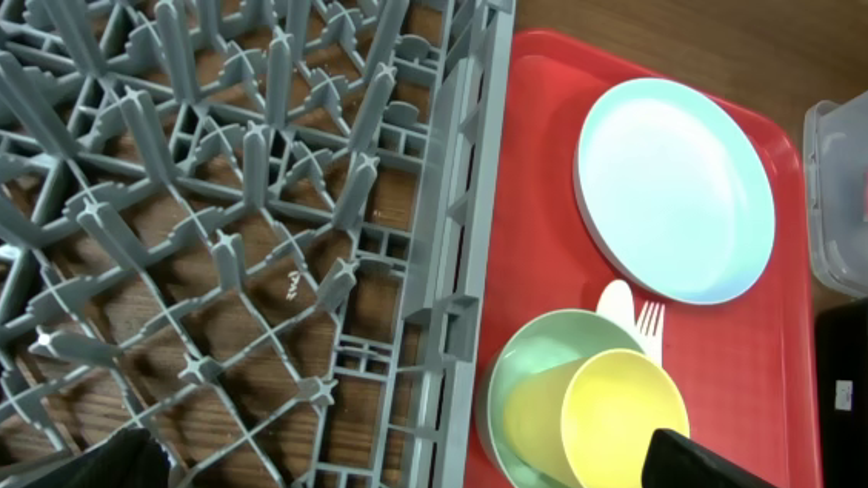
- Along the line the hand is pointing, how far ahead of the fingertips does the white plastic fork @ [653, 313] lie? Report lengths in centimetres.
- roughly 24.5 cm
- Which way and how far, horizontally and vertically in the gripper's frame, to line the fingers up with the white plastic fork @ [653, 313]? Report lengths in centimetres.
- right: 18.2 cm and down: 11.1 cm
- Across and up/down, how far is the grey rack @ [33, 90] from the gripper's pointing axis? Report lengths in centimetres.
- left: 16.5 cm and up: 5.1 cm
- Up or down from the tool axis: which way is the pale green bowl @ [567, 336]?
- down
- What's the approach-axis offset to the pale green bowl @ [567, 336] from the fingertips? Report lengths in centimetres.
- roughly 19.3 cm
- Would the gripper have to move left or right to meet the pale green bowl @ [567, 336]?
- right
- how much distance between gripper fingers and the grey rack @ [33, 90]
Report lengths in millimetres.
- roughly 237 mm
